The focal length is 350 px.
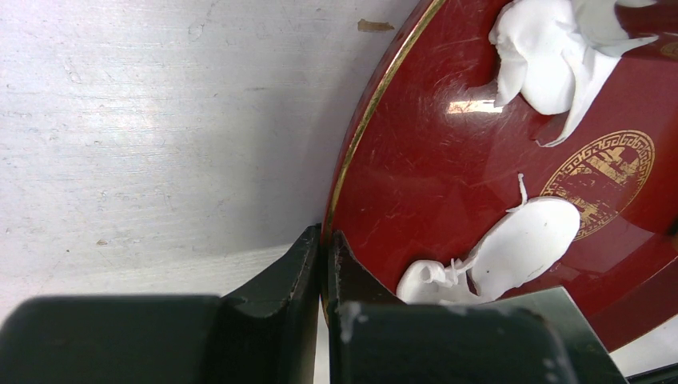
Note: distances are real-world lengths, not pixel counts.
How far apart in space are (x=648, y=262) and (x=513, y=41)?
0.207 m

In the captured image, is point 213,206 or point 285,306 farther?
point 213,206

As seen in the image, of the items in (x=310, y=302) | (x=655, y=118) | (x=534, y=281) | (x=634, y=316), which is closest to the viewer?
(x=310, y=302)

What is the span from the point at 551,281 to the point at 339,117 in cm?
17.3

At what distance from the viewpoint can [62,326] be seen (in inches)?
1.25

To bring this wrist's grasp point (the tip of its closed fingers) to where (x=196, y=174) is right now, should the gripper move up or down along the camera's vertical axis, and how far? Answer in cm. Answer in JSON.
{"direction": "up", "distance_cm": 2.5}

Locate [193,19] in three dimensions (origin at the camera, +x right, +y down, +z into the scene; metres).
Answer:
(-0.040, -0.050, 0.096)

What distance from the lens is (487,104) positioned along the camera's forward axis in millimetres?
133

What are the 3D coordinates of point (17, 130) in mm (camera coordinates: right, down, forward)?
(-94, -19, 100)

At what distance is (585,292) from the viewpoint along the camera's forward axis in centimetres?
22.3

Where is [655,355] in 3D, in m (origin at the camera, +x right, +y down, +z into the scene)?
(0.345, 0.173, 0.372)

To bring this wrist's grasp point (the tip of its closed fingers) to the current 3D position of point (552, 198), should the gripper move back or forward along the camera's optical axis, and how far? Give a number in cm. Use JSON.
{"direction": "forward", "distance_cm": 1.9}

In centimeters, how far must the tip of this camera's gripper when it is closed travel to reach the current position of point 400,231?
3.5

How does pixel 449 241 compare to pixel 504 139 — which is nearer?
pixel 504 139

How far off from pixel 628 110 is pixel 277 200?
158mm

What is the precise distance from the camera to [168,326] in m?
0.032

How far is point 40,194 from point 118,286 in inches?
1.89

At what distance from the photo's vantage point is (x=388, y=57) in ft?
0.365

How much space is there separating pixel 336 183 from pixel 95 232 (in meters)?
0.089

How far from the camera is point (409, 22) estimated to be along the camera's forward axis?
0.354 feet

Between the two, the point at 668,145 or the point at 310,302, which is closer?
the point at 310,302

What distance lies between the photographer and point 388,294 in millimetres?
80

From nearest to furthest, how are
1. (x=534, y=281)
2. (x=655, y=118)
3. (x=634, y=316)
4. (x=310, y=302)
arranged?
(x=310, y=302) < (x=655, y=118) < (x=534, y=281) < (x=634, y=316)

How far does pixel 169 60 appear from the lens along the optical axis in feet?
0.329

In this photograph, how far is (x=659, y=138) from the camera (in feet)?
0.543

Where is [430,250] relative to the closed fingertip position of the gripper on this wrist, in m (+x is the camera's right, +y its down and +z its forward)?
(0.051, 0.009, 0.020)

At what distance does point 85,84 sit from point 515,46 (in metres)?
0.136
